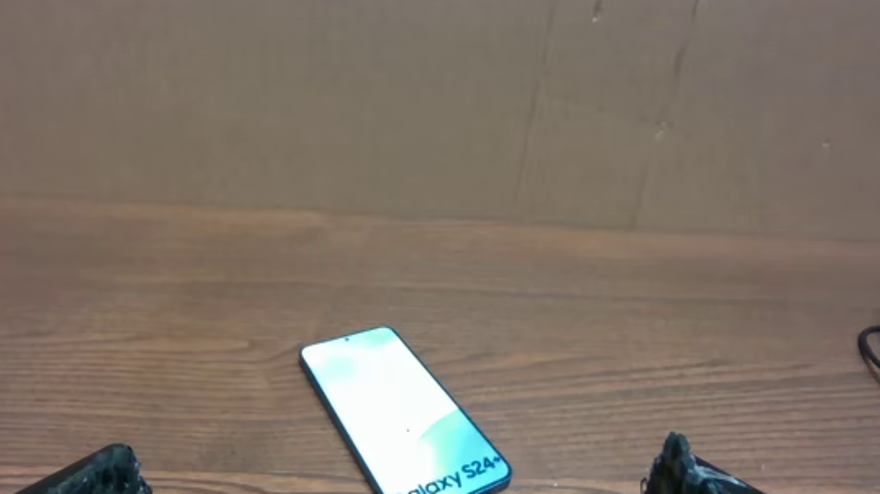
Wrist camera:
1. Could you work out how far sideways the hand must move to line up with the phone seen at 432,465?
16 millimetres to the right
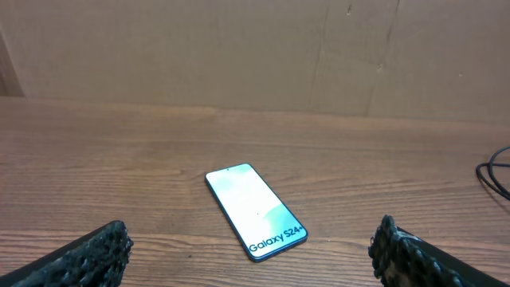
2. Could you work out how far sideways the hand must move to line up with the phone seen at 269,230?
16 millimetres to the right
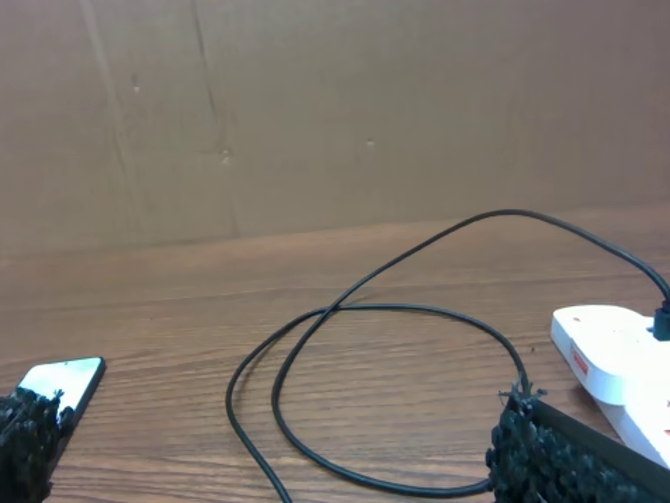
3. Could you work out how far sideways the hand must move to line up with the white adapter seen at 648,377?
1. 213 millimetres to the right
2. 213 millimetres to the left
1.
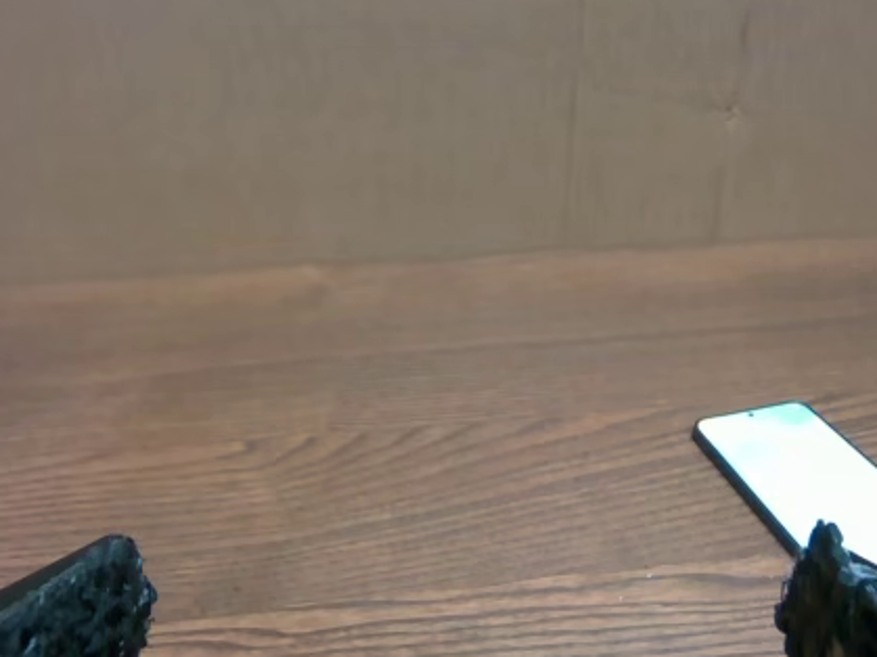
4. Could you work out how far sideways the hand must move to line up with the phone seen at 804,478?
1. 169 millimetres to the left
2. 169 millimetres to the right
2.
